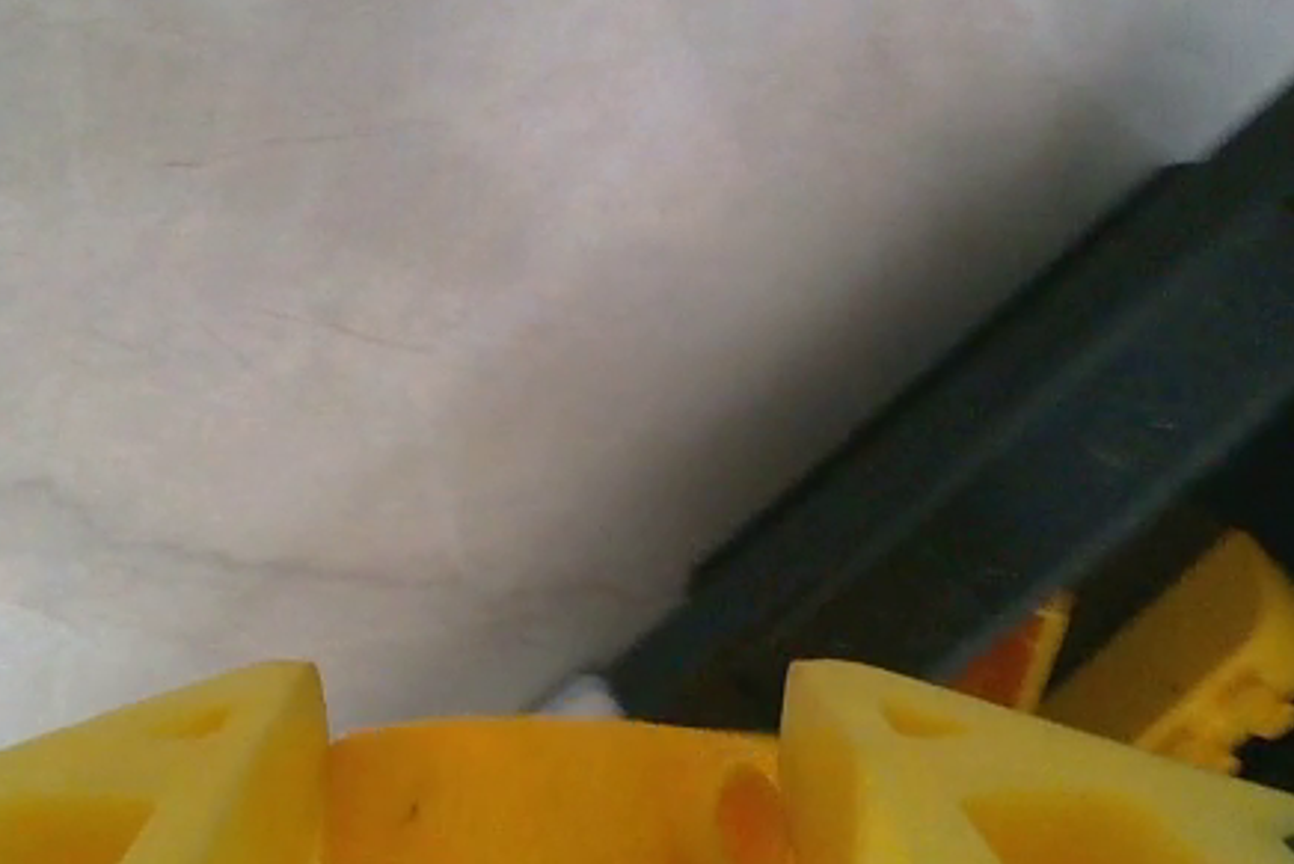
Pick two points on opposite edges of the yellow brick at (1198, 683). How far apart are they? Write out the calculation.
Actual size ≈ 3.4 cm
Endpoints: (1136, 615), (1248, 738)
Size in the image = √((1248 − 1136)² + (738 − 615)²) = 166 px
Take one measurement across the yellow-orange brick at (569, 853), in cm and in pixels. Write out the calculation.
Actual size ≈ 3.2 cm
Endpoints: (324, 853), (793, 853)
Size in the image = 793 − 324 = 469 px
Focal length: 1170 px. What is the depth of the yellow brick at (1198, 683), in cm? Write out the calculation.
Depth = focal length × actual size / size in the image = 1170 × 3.4 / 166 = 24.0 cm
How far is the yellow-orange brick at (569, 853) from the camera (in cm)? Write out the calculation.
Depth = focal length × actual size / size in the image = 1170 × 3.2 / 469 = 8.0 cm
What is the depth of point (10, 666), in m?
0.152
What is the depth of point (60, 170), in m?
0.121
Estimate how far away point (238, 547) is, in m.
0.154
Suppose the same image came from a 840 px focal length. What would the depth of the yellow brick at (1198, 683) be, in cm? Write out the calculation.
Depth = focal length × actual size / size in the image = 840 × 3.4 / 166 = 17.2 cm
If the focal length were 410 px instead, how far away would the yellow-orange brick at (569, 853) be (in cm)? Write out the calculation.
Depth = focal length × actual size / size in the image = 410 × 3.2 / 469 = 2.8 cm
